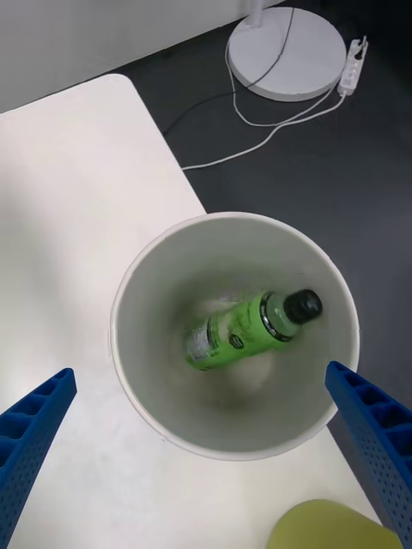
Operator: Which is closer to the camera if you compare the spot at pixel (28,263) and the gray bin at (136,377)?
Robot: gray bin at (136,377)
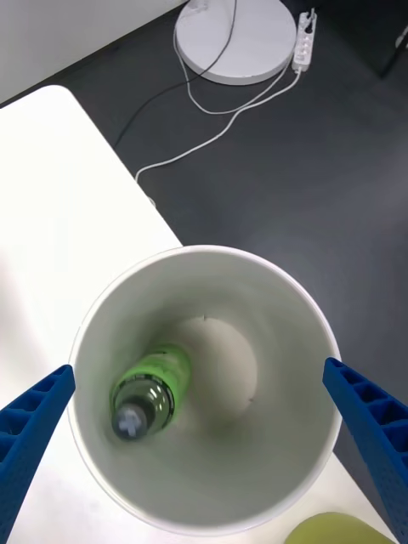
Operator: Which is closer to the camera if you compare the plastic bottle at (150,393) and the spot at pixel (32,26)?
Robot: plastic bottle at (150,393)
